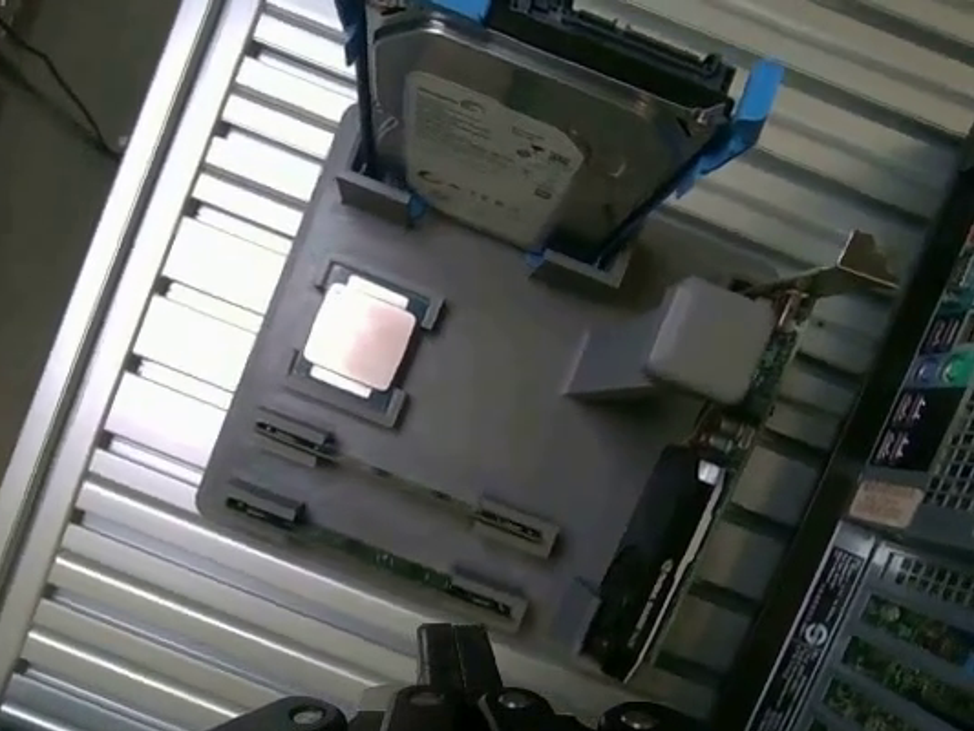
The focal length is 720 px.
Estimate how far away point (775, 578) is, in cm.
32.8
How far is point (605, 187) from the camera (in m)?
0.236
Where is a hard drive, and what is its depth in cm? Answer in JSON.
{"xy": [541, 123], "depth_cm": 21.2}
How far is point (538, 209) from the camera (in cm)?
27.6
